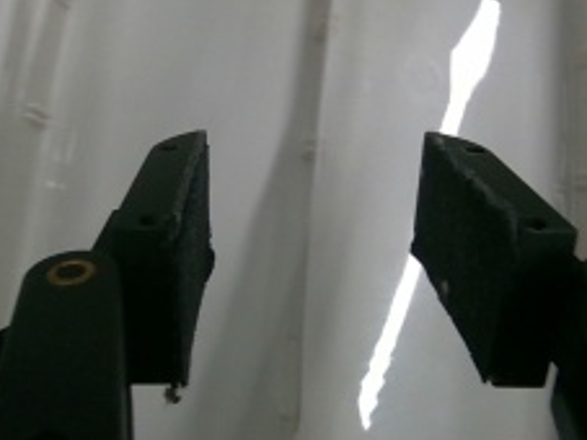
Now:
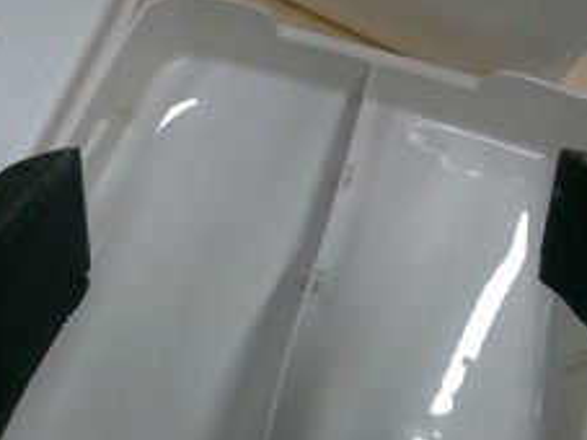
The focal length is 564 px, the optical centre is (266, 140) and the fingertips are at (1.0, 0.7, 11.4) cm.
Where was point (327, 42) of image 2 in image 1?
out of view
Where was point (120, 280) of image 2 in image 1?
[107, 185]
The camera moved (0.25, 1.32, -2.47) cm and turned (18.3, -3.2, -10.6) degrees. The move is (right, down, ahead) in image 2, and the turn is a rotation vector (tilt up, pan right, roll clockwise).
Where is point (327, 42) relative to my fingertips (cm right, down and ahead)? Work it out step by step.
In image 1: out of view, so can't triangulate
Depth: about 20.6 cm
Right of the camera = (x - centre x) * depth / focal length = (327 - 266) * 20.6 / 564 = 2.2 cm
Down from the camera = (y - centre y) * depth / focal length = (42 - 140) * 20.6 / 564 = -3.6 cm
Offset = (right, down, depth) - fingertips = (2.2, -3.6, 20.6) - (1.0, 0.7, 11.4) = (1.2, -4.3, 9.2) cm
Between the fingers? no
